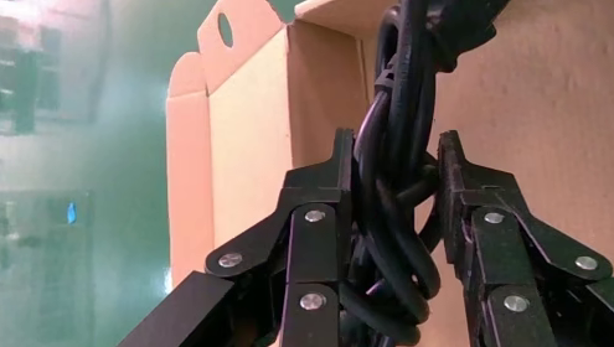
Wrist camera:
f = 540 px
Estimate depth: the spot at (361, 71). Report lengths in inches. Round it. 12 in
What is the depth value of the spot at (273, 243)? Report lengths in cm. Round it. 12 cm
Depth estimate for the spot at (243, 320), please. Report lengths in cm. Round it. 11 cm
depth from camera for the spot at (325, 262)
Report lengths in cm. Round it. 11 cm
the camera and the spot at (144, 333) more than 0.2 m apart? no
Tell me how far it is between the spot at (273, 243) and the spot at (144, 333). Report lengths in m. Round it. 0.03 m
